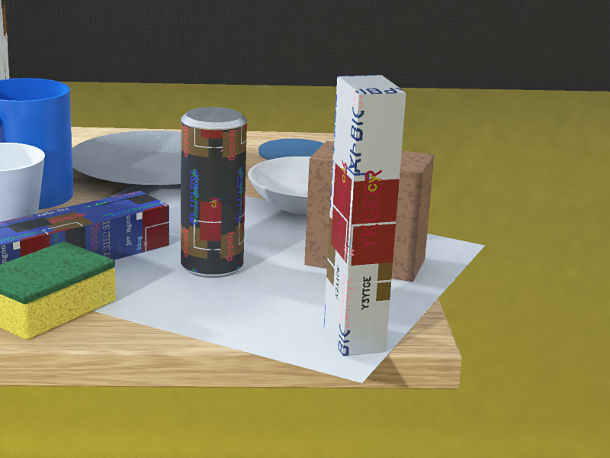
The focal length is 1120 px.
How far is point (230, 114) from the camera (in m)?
0.905
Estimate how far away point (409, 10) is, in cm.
408.8
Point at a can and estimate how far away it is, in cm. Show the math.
Pixel: (213, 191)
Endpoints: (213, 107), (213, 277)
Size in the image = 277 - 107 = 170 px
Physical size: about 14.0 cm
Distance = focal length * physical size / size in the image = 1120 * 14.0 / 170 = 92.2 cm
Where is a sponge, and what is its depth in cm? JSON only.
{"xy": [53, 288], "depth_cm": 82.0}
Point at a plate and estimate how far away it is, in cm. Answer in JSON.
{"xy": [132, 158], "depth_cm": 120.1}
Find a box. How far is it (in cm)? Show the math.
Pixel: (363, 212)
Endpoints: (356, 354), (372, 75)
Size in the image = sqrt((372 - 356)^2 + (354 - 75)^2) = 279 px
Physical size: about 20.1 cm
Distance = focal length * physical size / size in the image = 1120 * 20.1 / 279 = 80.7 cm
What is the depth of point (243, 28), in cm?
405.5
